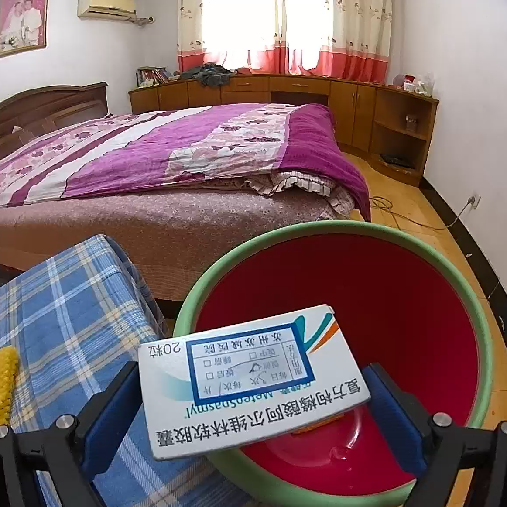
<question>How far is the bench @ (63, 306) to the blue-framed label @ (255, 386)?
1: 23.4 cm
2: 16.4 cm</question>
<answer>1</answer>
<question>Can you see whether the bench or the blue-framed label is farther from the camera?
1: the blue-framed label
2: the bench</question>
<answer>2</answer>
